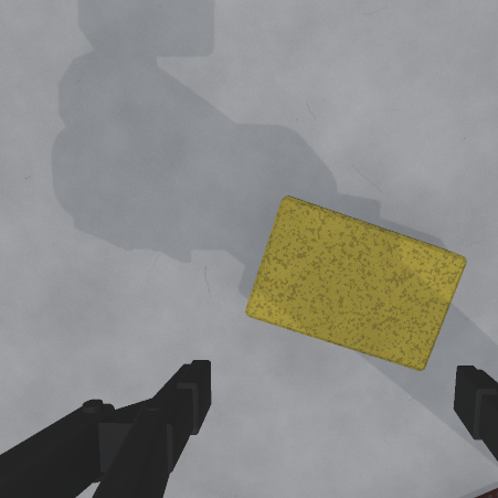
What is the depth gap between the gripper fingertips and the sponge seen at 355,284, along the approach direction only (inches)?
It's 3.6 in.

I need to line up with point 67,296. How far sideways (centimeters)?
14.6 cm left, approximately.

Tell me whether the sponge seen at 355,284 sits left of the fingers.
No

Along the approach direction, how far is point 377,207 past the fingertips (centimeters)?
About 12.2 cm along the axis.

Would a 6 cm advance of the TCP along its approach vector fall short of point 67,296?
Yes

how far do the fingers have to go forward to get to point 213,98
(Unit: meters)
Around 0.120 m forward.

